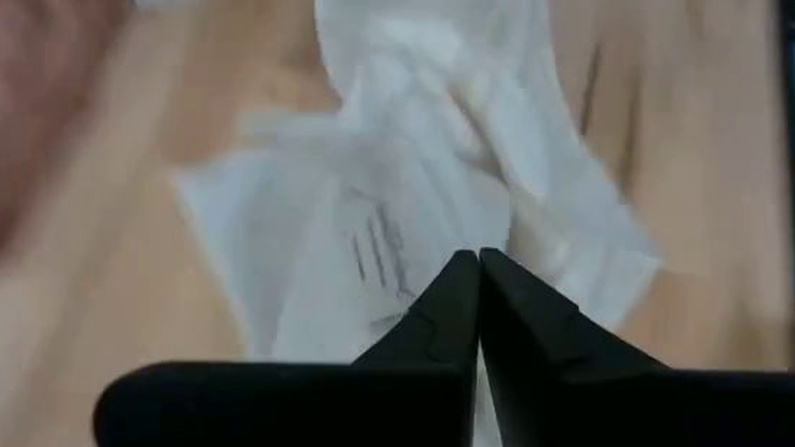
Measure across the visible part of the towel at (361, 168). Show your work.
Actual span: about 25.2 cm
Opposite edges: (194, 224), (565, 101)
Span in pixels = sqrt((565 - 194)^2 + (224 - 101)^2) = 391 px
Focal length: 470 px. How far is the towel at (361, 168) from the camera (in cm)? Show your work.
Distance = focal length * actual span / span in pixels = 470 * 25.2 / 391 = 30.3 cm
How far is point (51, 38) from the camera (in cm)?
31.8
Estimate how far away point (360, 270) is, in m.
0.274
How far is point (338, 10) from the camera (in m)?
0.339
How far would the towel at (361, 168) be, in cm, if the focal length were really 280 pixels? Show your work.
Distance = focal length * actual span / span in pixels = 280 * 25.2 / 391 = 18.0 cm
